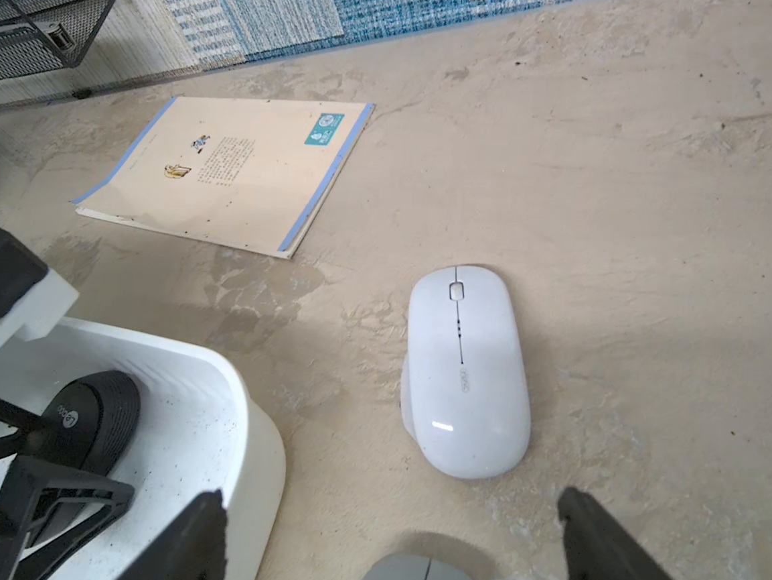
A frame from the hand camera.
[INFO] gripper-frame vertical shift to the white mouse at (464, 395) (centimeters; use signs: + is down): +6
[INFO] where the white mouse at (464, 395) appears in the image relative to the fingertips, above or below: above
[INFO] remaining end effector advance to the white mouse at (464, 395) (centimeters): 11
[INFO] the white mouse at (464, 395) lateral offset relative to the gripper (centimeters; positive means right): +3
